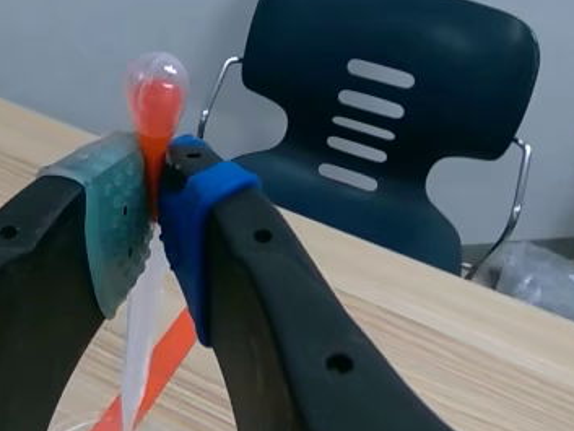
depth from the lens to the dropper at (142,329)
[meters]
0.149 meters
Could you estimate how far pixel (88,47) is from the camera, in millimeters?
1130 millimeters
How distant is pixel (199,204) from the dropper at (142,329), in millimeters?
62 millimeters
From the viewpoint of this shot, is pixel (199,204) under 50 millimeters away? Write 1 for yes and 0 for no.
0
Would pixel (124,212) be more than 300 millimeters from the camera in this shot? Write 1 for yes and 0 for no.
0
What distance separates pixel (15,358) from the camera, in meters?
0.080 meters
